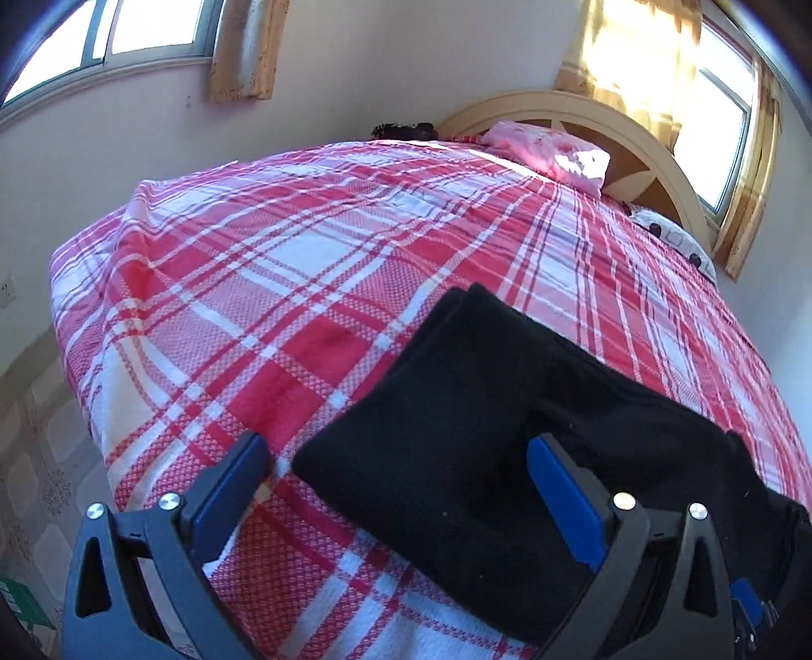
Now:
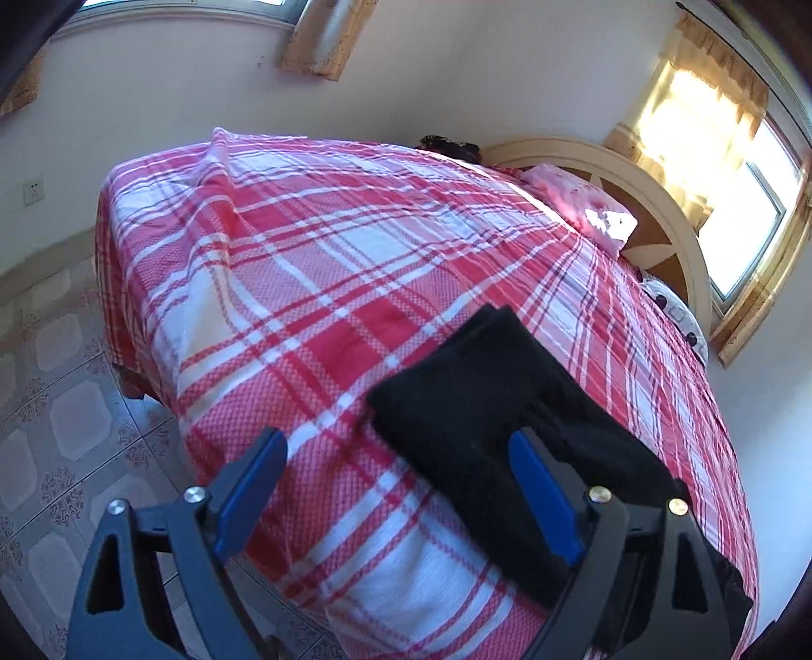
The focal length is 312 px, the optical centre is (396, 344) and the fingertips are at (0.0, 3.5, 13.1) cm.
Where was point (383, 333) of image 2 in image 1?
[323, 364]
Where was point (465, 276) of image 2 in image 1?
[426, 259]
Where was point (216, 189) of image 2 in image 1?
[125, 250]
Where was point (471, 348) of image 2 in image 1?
[441, 351]
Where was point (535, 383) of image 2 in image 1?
[536, 376]
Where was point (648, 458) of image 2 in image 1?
[692, 422]
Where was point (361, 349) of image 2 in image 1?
[295, 394]
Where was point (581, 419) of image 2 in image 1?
[604, 405]
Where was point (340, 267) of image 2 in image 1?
[267, 294]
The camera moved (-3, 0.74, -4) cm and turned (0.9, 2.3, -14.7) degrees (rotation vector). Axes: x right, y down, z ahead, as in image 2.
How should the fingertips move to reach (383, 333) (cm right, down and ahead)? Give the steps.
In image 1: (323, 364)
Lens distortion: small
Without the rotation = (323, 364) rotated by (-0.9, -2.3, 14.7) degrees = (306, 348)
Shift in x = 306 - 383 = -77 px
Pixels from centre = 306 - 396 = -90 px
Depth = (focal length * move right - pixels from centre * move ahead) / shift = (312 * (-3) - (-90) * (-4)) / (-77) = (-936 - 360) / (-77) = -1296 / (-77) = 16.8 cm
Right of the camera = (x - centre x) * depth / focal length = (383 - 396) * 16.8 / 312 = -0.7 cm
Down from the camera = (y - centre y) * depth / focal length = (333 - 344) * 16.8 / 312 = -0.6 cm
Offset = (right, down, depth) - fingertips = (-0.7, -0.6, 16.8) - (0.0, 3.5, 13.1) = (-0.7, -4.1, 3.7) cm
Is that point where the fingertips would close? no
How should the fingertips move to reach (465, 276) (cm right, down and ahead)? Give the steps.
In image 1: (426, 259)
Lens distortion: small
Without the rotation = (426, 259) rotated by (-0.9, -2.3, 14.7) degrees = (433, 273)
Shift in x = 433 - 465 = -32 px
Pixels from centre = 433 - 396 = 37 px
Depth = (focal length * move right - pixels from centre * move ahead) / shift = (312 * (-3) - 37 * (-4)) / (-32) = (-936 - (-148)) / (-32) = -788 / (-32) = 24.6 cm
Right of the camera ~ 5.6 cm
Down from the camera ~ -5.6 cm
Offset = (right, down, depth) - fingertips = (5.6, -5.6, 24.6) - (0.0, 3.5, 13.1) = (5.6, -9.1, 11.5) cm
Is that point where the fingertips would close? no
